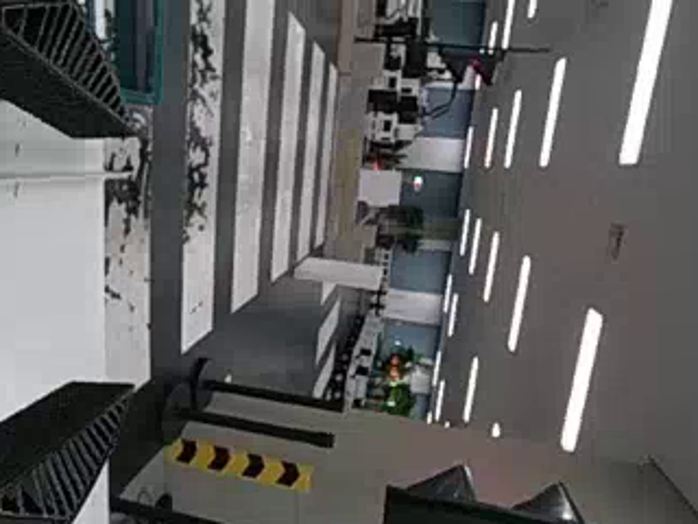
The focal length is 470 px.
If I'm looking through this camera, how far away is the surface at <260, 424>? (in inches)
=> 94.4 in
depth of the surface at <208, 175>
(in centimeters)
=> 258.6 cm
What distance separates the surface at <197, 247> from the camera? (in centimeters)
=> 256.9 cm
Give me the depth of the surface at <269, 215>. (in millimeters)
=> 3832 mm
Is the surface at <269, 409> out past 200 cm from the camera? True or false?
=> true
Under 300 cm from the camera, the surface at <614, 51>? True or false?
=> false
